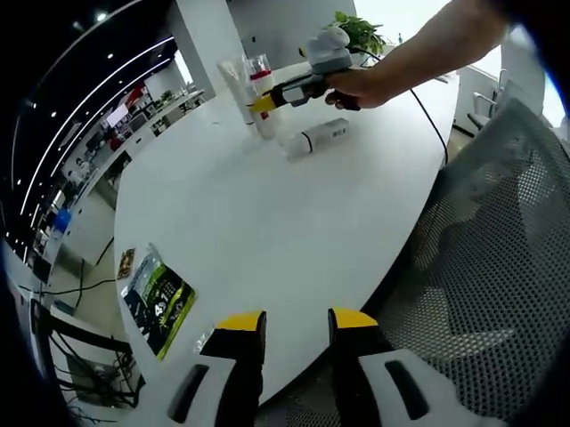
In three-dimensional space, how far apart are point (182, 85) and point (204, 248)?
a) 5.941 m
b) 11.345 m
a
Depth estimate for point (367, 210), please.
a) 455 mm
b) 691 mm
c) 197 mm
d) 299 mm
c
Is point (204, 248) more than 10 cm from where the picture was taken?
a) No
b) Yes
b
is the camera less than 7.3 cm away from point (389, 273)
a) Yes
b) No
b
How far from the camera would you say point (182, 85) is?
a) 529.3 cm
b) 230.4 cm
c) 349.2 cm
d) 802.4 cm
c
